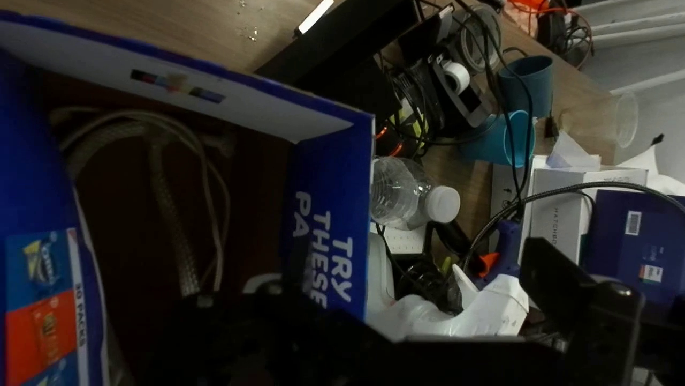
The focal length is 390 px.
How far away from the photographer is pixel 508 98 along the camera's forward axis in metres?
0.607

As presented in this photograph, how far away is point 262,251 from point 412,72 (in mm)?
288

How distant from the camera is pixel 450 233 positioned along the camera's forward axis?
0.528 metres

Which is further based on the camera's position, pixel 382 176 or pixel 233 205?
pixel 233 205

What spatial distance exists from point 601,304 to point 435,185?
0.200m

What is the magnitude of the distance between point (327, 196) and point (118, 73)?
4.66 inches

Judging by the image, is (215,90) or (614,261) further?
(614,261)

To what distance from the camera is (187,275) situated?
37.3 cm

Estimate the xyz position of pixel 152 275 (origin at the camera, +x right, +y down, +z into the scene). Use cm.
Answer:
(-17.5, 7.3, 35.8)

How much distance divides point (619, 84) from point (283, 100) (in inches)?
79.43

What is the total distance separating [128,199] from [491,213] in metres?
0.536

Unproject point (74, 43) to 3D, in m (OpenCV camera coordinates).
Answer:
(-0.097, -0.055, 0.142)

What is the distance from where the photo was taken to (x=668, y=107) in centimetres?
160.1

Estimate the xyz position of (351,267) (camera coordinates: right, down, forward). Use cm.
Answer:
(0.4, 4.0, 21.5)

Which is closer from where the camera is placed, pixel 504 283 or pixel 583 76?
pixel 504 283

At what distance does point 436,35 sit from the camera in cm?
46.9

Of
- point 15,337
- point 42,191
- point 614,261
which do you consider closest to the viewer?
point 15,337

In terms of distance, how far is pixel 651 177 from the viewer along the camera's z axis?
579 mm

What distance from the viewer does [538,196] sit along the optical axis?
528 mm

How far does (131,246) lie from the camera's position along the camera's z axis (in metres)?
0.347

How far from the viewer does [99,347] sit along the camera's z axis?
0.199m

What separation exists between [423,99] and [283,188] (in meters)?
0.262

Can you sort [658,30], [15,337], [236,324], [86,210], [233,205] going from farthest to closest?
[658,30], [233,205], [86,210], [15,337], [236,324]
